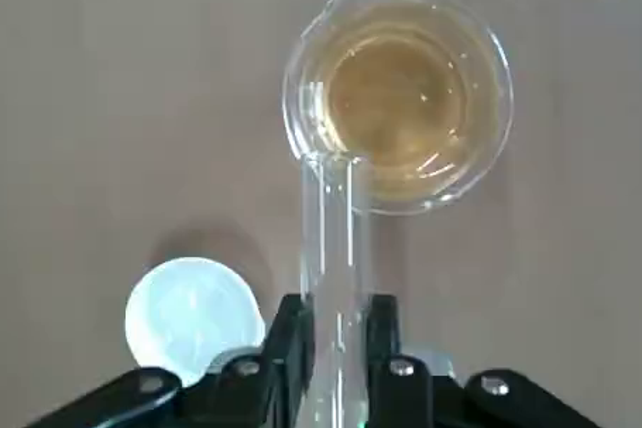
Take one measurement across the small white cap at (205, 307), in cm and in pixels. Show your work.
Real size ≈ 6.6 cm
Edges: (131, 350), (246, 284)
Size in pixels = sqrt((246 - 131)^2 + (350 - 284)^2) = 133 px
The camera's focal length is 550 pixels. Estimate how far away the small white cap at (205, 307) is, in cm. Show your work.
Distance from the camera = focal length * real size / size in pixels = 550 * 6.6 / 133 = 27.3 cm
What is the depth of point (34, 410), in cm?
29.6
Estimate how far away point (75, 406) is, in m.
0.097
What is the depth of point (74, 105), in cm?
28.5
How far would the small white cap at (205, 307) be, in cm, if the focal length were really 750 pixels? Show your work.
Distance from the camera = focal length * real size / size in pixels = 750 * 6.6 / 133 = 37.2 cm
